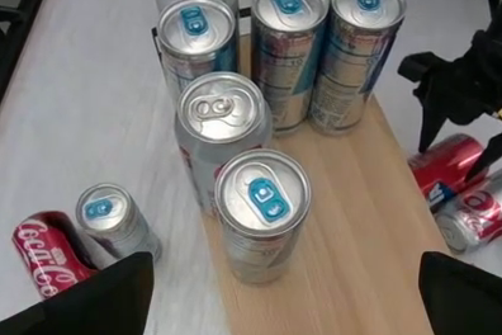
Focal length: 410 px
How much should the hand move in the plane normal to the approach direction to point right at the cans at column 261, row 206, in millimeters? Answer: 1 left, 24 down
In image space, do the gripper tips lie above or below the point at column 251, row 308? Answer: above
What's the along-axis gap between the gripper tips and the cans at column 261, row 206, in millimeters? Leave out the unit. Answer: 108
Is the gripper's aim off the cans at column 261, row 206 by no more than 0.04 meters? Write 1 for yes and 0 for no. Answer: 1
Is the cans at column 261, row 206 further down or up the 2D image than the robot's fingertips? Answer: up
